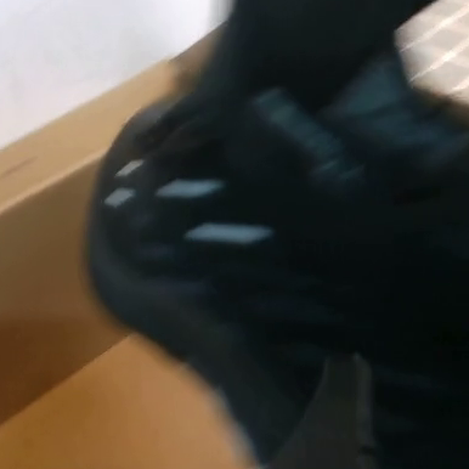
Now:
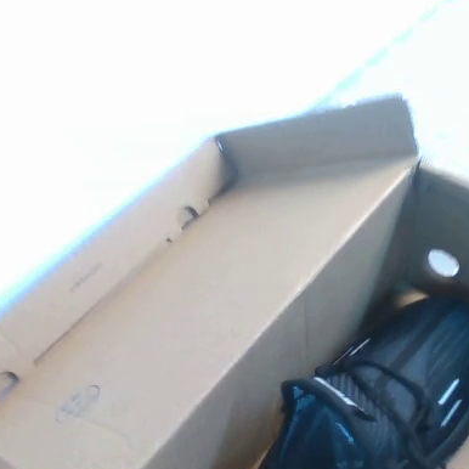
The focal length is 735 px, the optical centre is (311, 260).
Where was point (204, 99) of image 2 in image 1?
[164, 1]
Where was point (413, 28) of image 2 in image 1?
out of view
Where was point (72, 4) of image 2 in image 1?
out of view
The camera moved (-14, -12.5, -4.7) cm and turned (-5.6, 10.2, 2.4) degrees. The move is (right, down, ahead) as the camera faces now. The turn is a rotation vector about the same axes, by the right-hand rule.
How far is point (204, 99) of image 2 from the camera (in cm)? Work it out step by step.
In image 1: (164, 1)
Lens distortion: small
Corrected for the turn = (164, 1) rotated by (5.6, -10.2, -2.4) degrees = (-2, -91)
Parallax in x = -2 - 204 = -206 px
Pixels from centre = -2 - 311 = -313 px
Depth = (focal length * move right - pixels from centre * move ahead) / parallax = (735 * (-14) - (-313) * (-4.7)) / (-206) = (-10290 - 1471.1) / (-206) = -11761.1 / (-206) = 57.1 cm
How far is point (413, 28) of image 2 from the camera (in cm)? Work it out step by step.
In image 1: out of view, so can't triangulate
Estimated depth: about 80.7 cm
